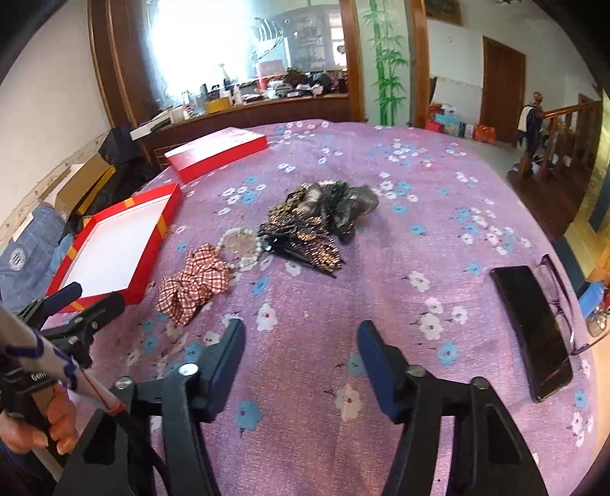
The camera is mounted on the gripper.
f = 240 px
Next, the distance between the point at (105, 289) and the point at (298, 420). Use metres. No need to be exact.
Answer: 0.32 meters
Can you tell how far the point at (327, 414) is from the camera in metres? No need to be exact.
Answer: 0.15 meters
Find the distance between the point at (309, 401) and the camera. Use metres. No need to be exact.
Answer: 0.15 meters
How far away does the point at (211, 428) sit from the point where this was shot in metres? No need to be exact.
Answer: 0.14 meters
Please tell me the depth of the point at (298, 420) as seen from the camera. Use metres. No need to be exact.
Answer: 0.14 meters
